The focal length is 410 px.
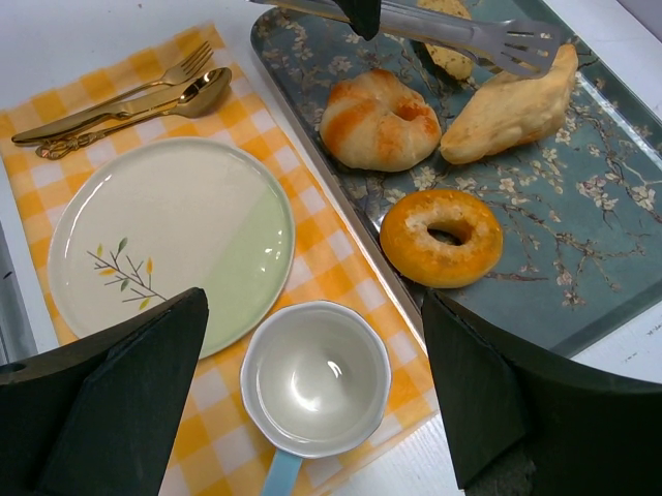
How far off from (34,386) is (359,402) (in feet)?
0.68

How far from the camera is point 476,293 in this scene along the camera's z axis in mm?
344

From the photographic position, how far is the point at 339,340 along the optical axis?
0.908 feet

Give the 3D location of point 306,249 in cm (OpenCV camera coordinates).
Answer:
(-2.2, -0.4, 35.5)

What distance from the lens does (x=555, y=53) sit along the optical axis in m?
0.35

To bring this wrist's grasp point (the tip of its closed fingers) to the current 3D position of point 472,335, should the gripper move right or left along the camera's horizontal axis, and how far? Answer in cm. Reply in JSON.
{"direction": "right", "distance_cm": 4.2}

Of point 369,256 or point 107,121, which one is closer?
point 369,256

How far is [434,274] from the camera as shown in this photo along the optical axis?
1.029 feet

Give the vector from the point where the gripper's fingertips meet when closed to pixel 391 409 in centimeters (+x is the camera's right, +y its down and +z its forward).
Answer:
(5.2, 10.1, 15.5)

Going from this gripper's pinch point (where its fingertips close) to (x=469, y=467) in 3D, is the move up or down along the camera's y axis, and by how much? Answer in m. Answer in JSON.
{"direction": "down", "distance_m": 0.039}

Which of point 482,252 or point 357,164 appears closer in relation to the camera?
point 482,252

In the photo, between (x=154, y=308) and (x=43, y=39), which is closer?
(x=154, y=308)

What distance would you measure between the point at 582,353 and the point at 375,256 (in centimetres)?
18.6

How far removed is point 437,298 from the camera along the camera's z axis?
0.456 ft

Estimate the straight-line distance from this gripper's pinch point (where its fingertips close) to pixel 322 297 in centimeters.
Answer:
19.4

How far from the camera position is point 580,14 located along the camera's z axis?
46.0cm

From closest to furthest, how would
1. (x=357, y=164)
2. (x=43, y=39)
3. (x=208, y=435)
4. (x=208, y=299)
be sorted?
(x=208, y=435), (x=208, y=299), (x=357, y=164), (x=43, y=39)

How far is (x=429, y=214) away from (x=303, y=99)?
0.19 meters

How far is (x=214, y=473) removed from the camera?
289 mm

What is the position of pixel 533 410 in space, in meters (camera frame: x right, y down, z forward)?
(0.037, 0.029, 0.074)

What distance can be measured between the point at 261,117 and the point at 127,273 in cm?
19.2

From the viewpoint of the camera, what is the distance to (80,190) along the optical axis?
0.36 metres

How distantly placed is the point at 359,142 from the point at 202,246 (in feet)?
0.54

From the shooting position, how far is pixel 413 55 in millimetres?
431

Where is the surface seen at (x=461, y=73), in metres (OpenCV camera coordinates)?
(0.132, -0.182, 0.406)

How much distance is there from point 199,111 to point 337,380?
0.29 meters

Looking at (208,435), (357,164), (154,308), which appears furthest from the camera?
(357,164)
